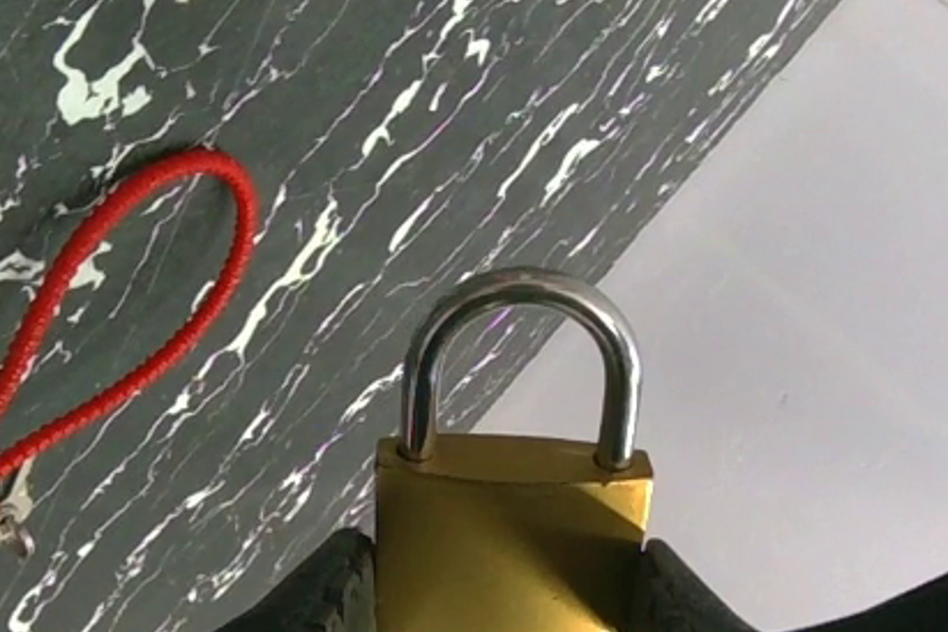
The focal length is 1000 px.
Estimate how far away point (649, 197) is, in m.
0.660
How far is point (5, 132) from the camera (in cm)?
19.4
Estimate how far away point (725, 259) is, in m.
0.748
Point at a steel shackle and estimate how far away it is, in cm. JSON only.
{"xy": [490, 291], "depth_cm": 12.3}
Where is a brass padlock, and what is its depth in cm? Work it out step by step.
Pixel: (510, 510)
Edges: (377, 464), (649, 464)
Size in the image = 649 - 377 = 272 px
Actual size ≈ 3.7 cm
Depth = focal length × actual size / size in the image = 1000 × 3.7 / 272 = 13.6 cm
